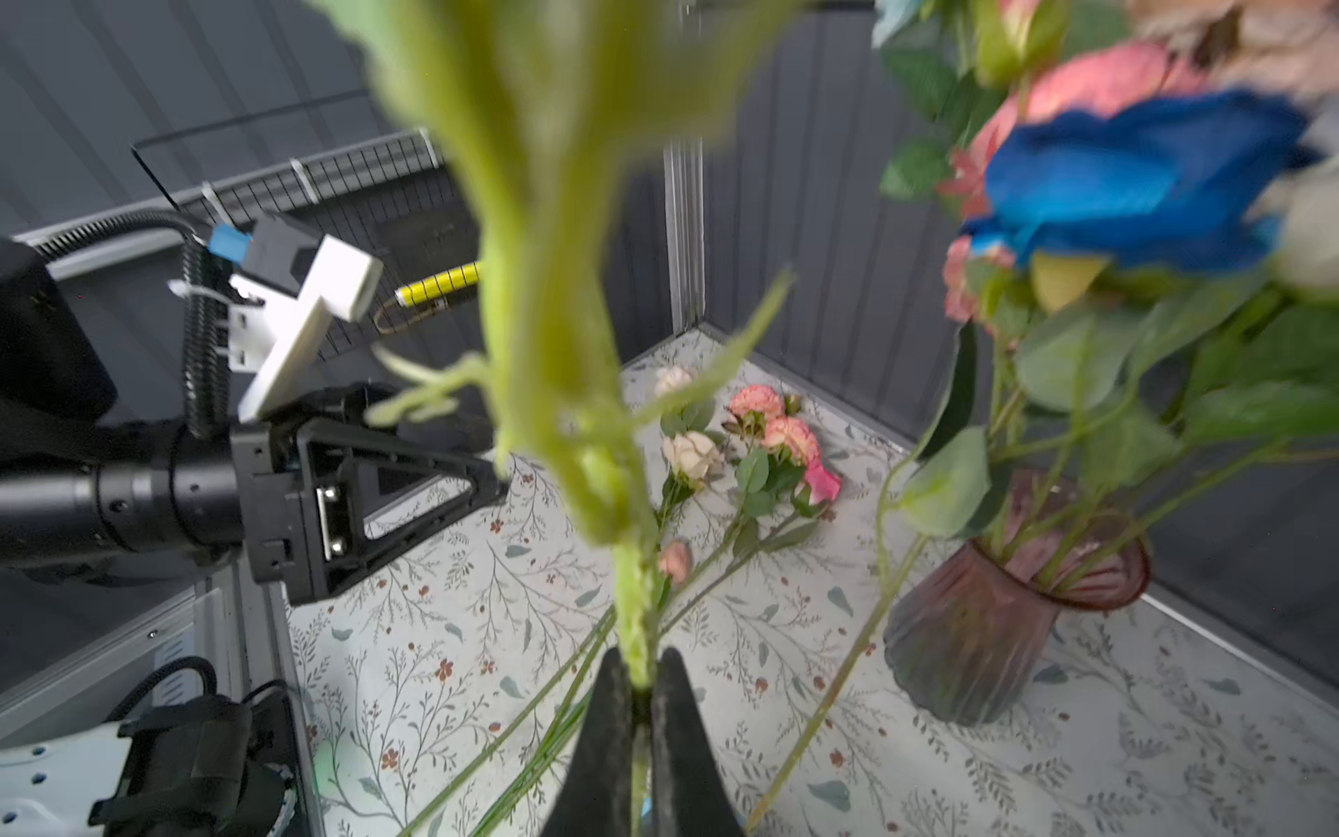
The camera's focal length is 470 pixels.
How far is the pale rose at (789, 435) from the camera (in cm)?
55.8
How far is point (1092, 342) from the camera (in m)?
0.13
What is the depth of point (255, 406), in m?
0.19
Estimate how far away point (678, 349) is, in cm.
81.9
